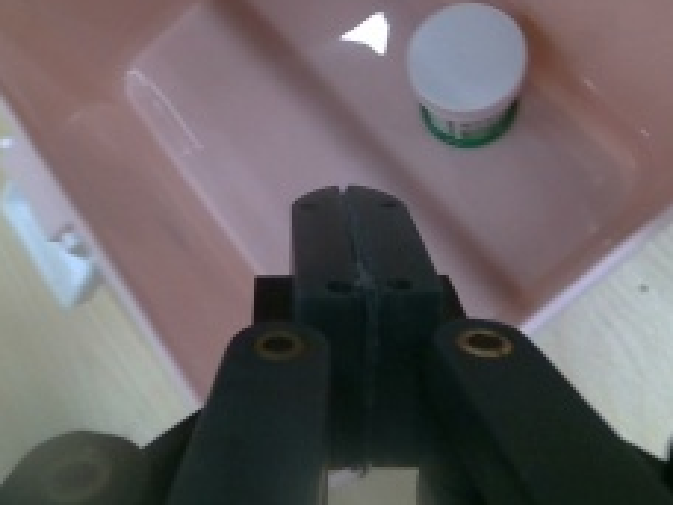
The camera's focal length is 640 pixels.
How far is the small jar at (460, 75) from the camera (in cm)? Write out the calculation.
Real size: about 3.8 cm
Endpoints: (408, 75), (523, 75)
Size in pixels = 523 - 408 = 115 px
Depth = focal length * real size / size in pixels = 640 * 3.8 / 115 = 21.1 cm
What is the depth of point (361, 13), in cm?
29.6
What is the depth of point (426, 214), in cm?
27.1
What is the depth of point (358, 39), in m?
0.294
